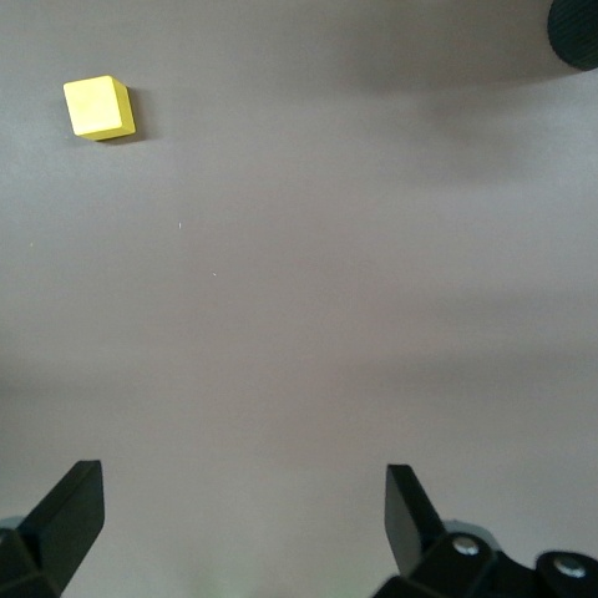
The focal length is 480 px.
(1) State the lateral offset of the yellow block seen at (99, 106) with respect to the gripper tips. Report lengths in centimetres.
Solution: Close to 16.4cm to the left.
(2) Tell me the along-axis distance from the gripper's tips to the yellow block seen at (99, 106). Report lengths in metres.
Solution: Around 0.334m to go.
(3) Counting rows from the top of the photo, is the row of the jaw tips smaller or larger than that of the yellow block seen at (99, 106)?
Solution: The row number is larger for the jaw tips.
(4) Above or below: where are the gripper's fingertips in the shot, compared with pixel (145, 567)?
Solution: The gripper's fingertips appear above pixel (145, 567) in the shot.
